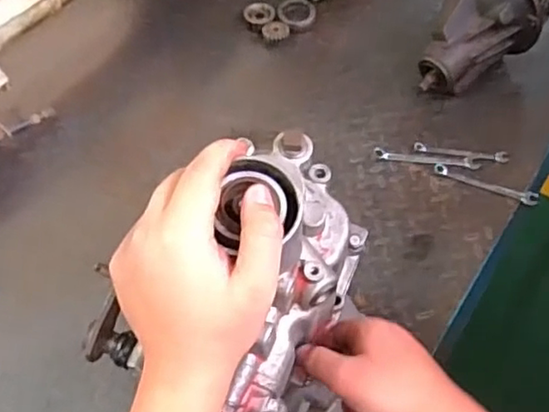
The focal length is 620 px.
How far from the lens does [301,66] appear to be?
1.228 meters

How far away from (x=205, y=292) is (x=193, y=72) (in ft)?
3.188

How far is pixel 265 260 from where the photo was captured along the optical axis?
13.36 inches

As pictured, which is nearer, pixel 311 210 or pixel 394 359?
pixel 394 359

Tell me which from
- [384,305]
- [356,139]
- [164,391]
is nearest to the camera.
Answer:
[164,391]

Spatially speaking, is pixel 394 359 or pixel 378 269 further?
pixel 378 269

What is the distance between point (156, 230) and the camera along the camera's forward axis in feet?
1.131

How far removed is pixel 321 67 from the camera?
1219 millimetres

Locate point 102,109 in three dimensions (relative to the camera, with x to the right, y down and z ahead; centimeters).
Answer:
(-30.1, -16.5, 119.8)

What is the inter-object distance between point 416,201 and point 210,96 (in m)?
0.455

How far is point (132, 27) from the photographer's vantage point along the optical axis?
132.4 cm

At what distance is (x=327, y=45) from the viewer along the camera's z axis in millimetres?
1245

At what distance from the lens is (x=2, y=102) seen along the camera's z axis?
1.180 m

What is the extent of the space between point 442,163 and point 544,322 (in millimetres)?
1005

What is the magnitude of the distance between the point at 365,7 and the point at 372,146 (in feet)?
1.187

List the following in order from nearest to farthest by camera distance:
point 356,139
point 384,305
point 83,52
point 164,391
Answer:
point 164,391, point 384,305, point 356,139, point 83,52

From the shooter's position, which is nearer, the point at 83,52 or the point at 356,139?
the point at 356,139

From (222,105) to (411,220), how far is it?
1.424 ft

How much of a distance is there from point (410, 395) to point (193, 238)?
0.589ft

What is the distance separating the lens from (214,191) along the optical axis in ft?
1.158

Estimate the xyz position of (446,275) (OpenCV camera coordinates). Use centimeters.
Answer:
(25.9, 10.5, 89.6)

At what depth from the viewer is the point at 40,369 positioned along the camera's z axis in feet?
3.048

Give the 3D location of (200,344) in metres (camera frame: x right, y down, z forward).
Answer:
(-0.040, 0.076, 0.337)
